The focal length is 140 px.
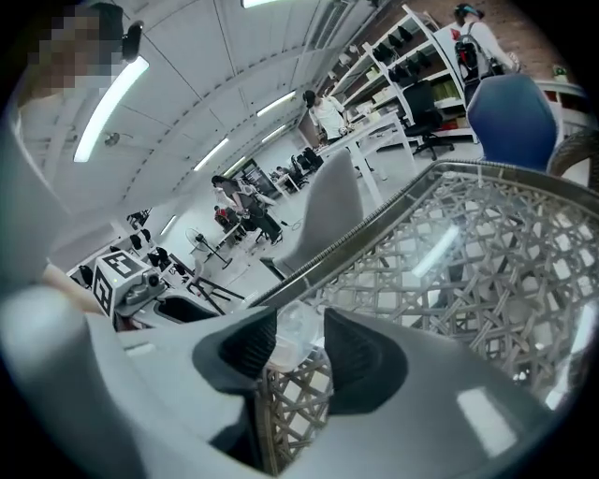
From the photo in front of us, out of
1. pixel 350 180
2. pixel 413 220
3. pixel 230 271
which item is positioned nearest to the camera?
pixel 413 220

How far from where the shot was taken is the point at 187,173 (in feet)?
11.01

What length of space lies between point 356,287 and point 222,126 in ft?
14.70

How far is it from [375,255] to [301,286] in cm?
14.7

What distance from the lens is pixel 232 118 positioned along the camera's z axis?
2.76 meters

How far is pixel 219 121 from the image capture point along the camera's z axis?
8.168 feet

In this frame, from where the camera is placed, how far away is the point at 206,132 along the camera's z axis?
2.51 meters

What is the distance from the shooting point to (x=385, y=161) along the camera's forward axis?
88.15 inches

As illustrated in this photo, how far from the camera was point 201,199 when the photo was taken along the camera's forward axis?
12.065 ft

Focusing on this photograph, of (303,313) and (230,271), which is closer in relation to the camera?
(303,313)

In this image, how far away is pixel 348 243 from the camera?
0.26 metres

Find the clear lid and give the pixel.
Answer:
(289, 339)

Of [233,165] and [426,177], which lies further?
[233,165]

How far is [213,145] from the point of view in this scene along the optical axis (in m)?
3.29

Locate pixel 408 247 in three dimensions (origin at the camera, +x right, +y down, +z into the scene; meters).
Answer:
(0.165, 0.015, 0.186)

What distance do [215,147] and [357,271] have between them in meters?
4.15

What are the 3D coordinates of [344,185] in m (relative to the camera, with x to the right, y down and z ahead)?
(0.117, -0.141, 0.358)

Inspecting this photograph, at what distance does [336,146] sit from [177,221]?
482.5 cm
